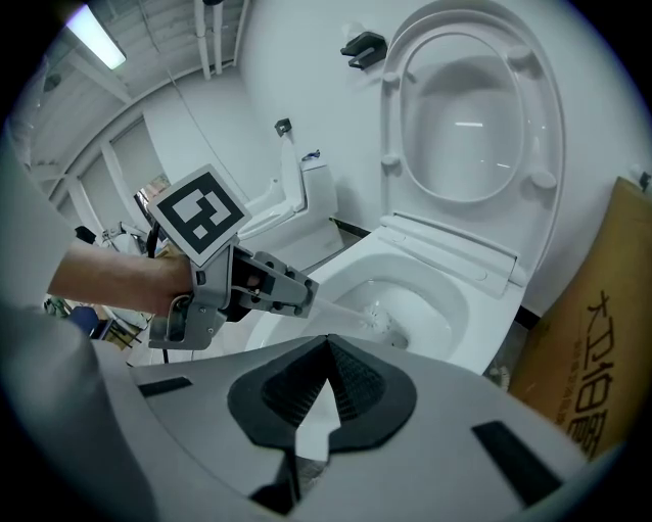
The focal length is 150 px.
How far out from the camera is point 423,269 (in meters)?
0.302

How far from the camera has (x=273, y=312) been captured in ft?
0.596

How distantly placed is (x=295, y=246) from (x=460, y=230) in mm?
901

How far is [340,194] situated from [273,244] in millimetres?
643

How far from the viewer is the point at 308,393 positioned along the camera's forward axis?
8.1 cm

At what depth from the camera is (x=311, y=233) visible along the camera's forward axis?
3.355ft

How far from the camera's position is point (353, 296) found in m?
0.396

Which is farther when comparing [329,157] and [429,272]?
[329,157]

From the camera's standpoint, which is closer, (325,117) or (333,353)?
(333,353)

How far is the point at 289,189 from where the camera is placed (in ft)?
3.206

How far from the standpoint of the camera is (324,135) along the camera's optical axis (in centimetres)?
89.7

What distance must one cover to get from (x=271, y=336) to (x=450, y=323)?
364 millimetres

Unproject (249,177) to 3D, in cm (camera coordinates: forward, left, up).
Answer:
(204.1, 115.8, 127.1)

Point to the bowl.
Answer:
[449,297]

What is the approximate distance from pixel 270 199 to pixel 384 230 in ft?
5.230

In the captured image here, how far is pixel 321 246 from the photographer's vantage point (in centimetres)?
110.0

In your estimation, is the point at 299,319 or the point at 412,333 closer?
the point at 299,319

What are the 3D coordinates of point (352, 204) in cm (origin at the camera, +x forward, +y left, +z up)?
(109.7, -19.3, 41.8)
